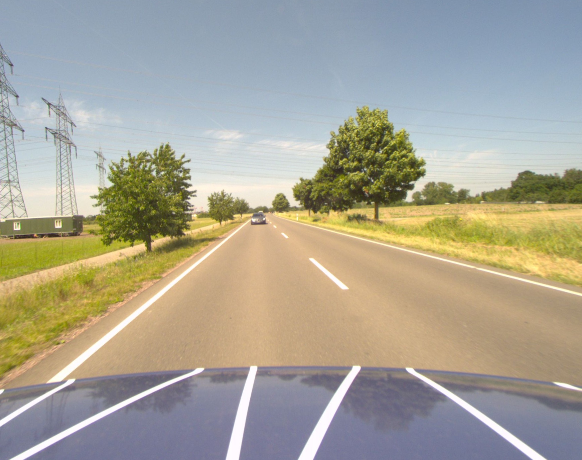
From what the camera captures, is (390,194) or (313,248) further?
(390,194)

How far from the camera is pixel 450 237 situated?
13455 millimetres

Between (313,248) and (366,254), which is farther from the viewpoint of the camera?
(313,248)

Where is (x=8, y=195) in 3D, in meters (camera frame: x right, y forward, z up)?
(-53.36, 50.86, 6.51)

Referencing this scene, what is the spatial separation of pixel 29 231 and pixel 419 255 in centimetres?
5784

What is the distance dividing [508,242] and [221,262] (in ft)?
31.2

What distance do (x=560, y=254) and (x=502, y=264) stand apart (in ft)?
4.33

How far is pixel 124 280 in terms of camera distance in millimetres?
8378

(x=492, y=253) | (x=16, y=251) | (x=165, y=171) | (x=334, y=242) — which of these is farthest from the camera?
(x=16, y=251)

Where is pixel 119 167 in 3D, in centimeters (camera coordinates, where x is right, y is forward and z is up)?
(-865, 1419, 312)

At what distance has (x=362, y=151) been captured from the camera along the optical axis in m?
22.9

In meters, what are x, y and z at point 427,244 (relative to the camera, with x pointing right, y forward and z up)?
(5.77, 14.06, -0.59)

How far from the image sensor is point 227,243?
52.7 feet

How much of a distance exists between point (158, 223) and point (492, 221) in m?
14.5

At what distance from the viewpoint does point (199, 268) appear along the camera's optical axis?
898 centimetres

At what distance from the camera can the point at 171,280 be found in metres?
7.44

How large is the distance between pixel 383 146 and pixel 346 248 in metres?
13.1

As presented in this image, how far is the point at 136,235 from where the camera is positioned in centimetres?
1352

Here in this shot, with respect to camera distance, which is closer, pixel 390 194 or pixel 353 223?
pixel 390 194

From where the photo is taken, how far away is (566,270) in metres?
7.93

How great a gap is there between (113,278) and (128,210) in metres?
5.92

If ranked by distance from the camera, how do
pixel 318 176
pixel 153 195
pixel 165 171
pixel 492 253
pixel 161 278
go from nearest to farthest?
pixel 161 278, pixel 492 253, pixel 153 195, pixel 165 171, pixel 318 176

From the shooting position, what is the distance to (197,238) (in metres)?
20.7
